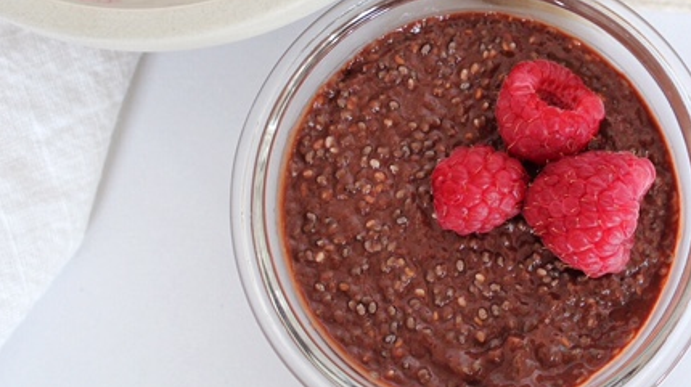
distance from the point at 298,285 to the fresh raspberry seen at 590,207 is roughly 7 centimeters
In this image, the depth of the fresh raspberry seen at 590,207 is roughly 30 centimeters.
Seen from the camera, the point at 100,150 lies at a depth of 36 centimeters.
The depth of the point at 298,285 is 33 centimeters.
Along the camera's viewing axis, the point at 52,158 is 35 centimeters out.
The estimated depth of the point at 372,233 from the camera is 32 centimeters.
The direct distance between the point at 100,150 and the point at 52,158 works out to 1 centimeter.
